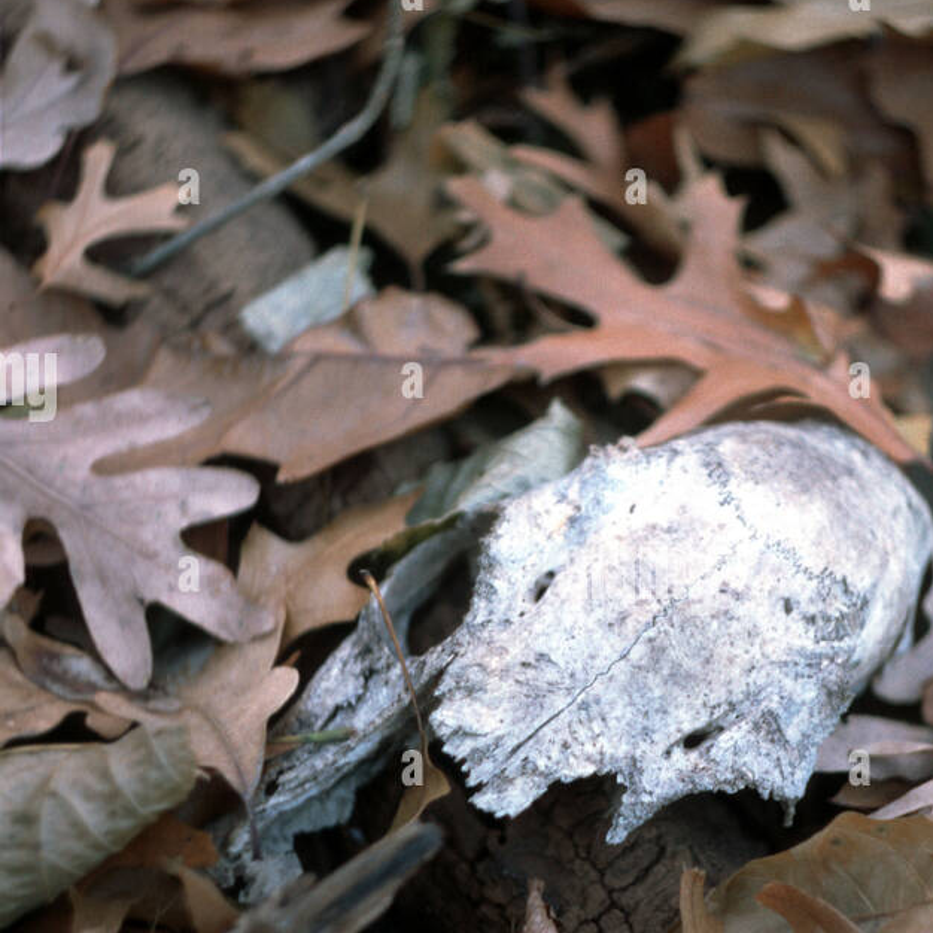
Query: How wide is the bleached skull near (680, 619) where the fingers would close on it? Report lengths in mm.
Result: about 90 mm
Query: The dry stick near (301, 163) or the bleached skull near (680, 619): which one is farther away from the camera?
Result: the dry stick
